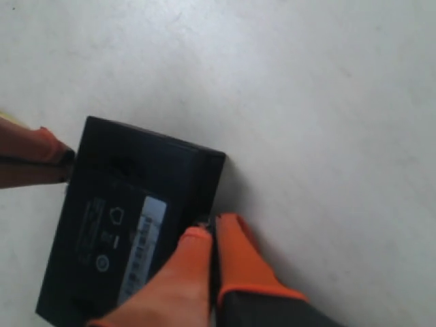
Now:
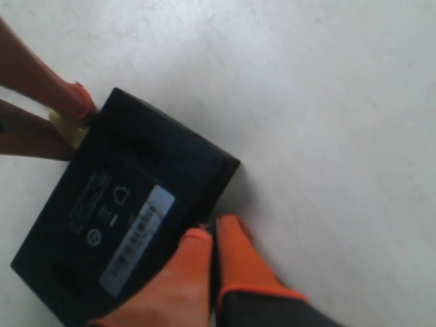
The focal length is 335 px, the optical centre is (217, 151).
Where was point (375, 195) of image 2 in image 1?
[360, 165]
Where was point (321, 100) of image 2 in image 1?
[296, 79]
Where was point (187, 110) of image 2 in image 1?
[169, 110]
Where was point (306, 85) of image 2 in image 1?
[279, 67]
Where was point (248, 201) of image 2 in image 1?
[240, 190]
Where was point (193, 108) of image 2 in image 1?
[175, 107]
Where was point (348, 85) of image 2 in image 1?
[320, 60]
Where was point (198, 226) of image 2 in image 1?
on the gripper
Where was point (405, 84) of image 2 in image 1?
[375, 50]
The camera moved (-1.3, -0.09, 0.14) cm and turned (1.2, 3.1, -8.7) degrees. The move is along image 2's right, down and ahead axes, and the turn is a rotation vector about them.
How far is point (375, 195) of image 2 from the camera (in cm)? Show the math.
Match in image 1: (360, 165)
Lens distortion: small
Corrected for the turn = (360, 165) rotated by (-1.2, -3.1, 8.7) degrees = (335, 191)
Shift in x = 335 - 375 = -40 px
Pixels from centre = 335 - 217 = 118 px
Depth = (focal length * move right - pixels from centre * move ahead) / shift = (335 * (-1.3) - 118 * 0.14) / (-40) = (-435.5 - 16.52) / (-40) = -452.02 / (-40) = 11.3 cm
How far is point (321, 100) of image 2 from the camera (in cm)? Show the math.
Match in image 1: (296, 79)
Lens distortion: small
Corrected for the turn = (296, 79) rotated by (-1.2, -3.1, 8.7) degrees = (286, 98)
Shift in x = 286 - 321 = -35 px
Pixels from centre = 286 - 217 = 69 px
Depth = (focal length * move right - pixels from centre * move ahead) / shift = (335 * (-1.3) - 69 * 0.14) / (-35) = (-435.5 - 9.66) / (-35) = -445.16 / (-35) = 12.7 cm
